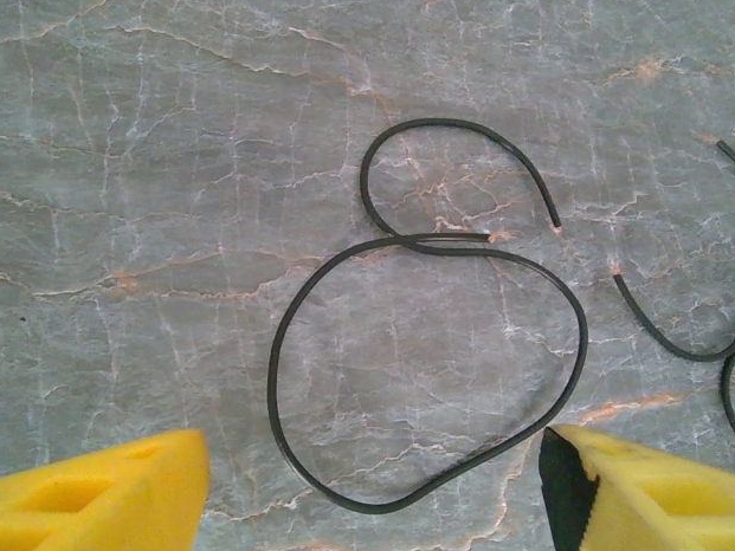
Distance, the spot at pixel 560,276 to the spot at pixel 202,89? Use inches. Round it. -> 7
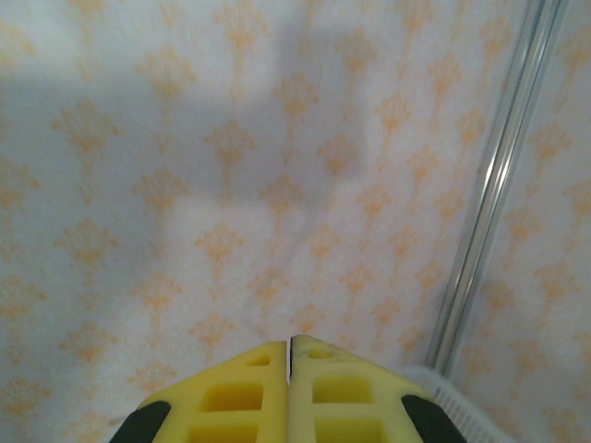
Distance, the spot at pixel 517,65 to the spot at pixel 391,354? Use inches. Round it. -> 20
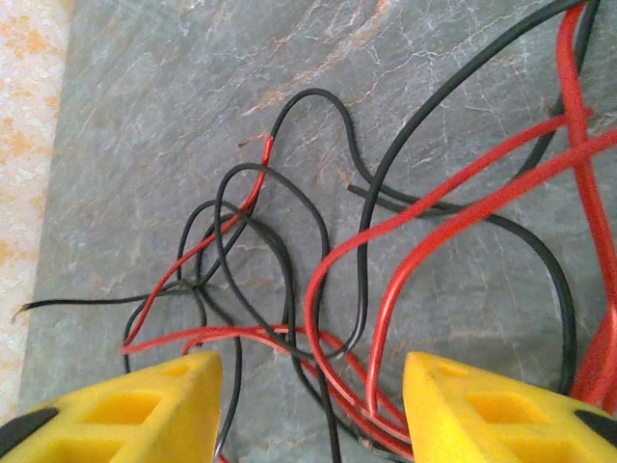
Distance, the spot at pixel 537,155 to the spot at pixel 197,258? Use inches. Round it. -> 7
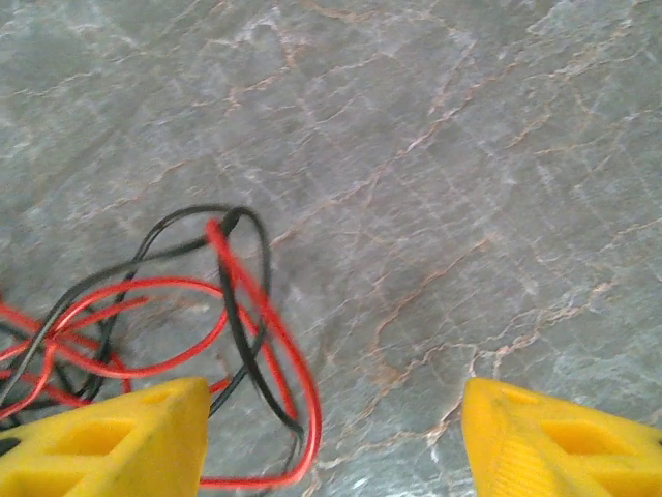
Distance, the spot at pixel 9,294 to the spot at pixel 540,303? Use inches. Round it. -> 9
